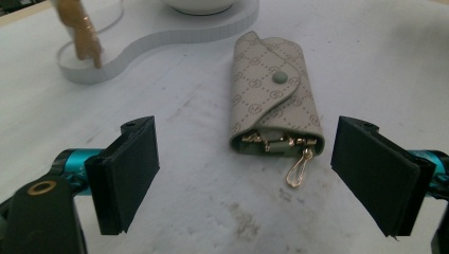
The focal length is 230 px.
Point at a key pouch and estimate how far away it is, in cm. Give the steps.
Pixel: (274, 121)
Endpoints: (232, 107), (315, 111)
Size in pixels = √((315 - 232)² + (111 - 107)²) = 83 px
Actual size ≈ 5.7 cm
Distance = focal length × actual size / size in pixels = 230 × 5.7 / 83 = 15.8 cm
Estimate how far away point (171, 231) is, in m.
0.13
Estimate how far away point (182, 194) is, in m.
0.14
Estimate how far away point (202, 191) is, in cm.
14.3
